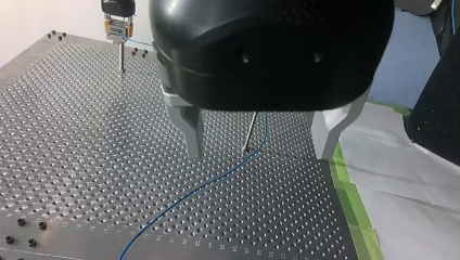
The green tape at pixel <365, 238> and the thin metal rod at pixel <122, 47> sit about 71.2 centimeters from each other.
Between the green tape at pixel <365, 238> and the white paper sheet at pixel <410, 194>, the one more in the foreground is the green tape.
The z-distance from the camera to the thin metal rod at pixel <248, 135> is 71.2 centimeters.
